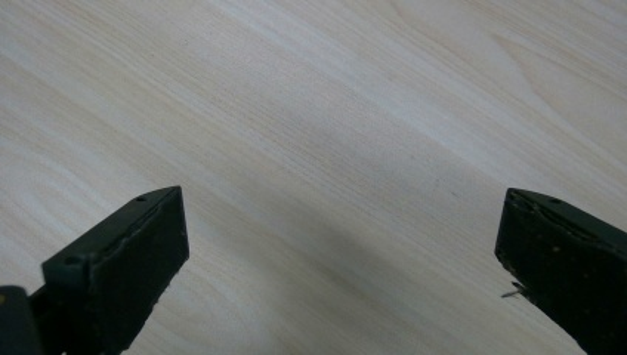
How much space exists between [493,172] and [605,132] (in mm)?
65

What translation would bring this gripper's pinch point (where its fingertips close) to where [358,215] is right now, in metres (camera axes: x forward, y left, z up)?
(0.041, -0.013, -0.012)

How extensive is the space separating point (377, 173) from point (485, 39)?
0.096 meters

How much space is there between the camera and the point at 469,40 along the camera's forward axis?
0.170 metres

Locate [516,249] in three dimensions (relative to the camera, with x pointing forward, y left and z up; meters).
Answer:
(0.082, -0.052, -0.018)

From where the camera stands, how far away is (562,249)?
69 millimetres

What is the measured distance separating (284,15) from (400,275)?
5.66 inches

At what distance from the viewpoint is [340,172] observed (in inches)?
6.15

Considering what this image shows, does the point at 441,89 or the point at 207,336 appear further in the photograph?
the point at 441,89

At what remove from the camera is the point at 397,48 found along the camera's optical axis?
16.8 cm

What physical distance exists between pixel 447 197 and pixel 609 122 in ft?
0.320

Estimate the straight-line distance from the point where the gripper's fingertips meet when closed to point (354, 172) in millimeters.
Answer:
46

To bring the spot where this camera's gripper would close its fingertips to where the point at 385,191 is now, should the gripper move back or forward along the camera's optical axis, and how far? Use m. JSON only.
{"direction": "forward", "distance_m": 0.043}

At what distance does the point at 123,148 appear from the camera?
155 mm

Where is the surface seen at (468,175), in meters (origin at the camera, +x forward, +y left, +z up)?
(0.158, -0.077, 0.001)

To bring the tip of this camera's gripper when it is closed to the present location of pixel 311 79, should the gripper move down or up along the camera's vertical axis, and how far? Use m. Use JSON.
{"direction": "up", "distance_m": 0.056}

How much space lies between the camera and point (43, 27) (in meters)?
0.164

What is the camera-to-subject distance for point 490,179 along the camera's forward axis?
158mm

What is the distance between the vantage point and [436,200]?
0.511 feet

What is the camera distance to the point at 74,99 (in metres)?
0.158

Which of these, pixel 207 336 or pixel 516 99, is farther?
pixel 516 99

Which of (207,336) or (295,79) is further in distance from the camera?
(295,79)

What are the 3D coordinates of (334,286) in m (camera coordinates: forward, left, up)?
(0.147, -0.010, -0.050)

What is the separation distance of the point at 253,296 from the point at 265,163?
0.062m

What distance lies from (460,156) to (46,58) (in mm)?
214
